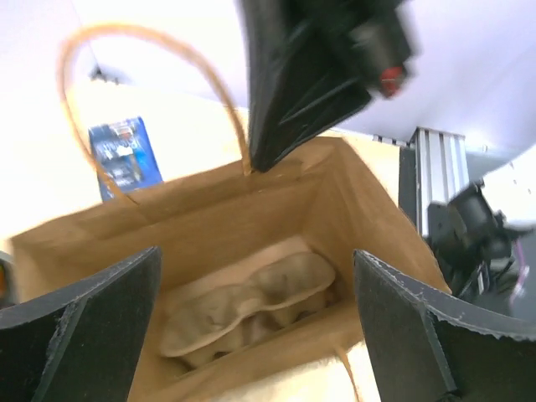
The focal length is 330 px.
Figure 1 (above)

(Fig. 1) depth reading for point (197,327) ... 34.9 cm
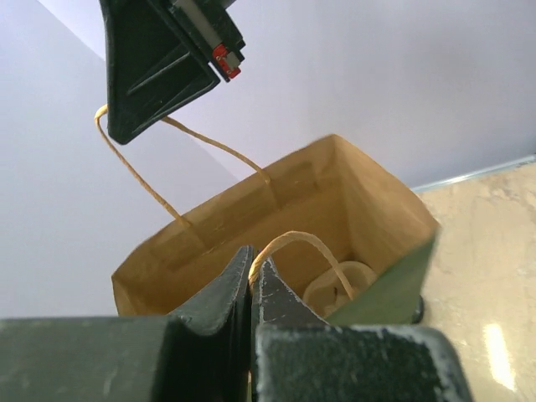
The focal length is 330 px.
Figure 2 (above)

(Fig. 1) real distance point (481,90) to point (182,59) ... 59.1 cm
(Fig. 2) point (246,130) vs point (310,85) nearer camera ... point (310,85)
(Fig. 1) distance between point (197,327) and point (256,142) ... 24.3 cm
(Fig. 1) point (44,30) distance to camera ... 60.7 cm
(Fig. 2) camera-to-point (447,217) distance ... 65.8 cm
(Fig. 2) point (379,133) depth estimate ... 70.2 cm
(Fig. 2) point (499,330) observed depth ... 49.2 cm
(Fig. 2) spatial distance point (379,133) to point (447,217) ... 22.4 cm
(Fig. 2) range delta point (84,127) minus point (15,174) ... 10.7 cm
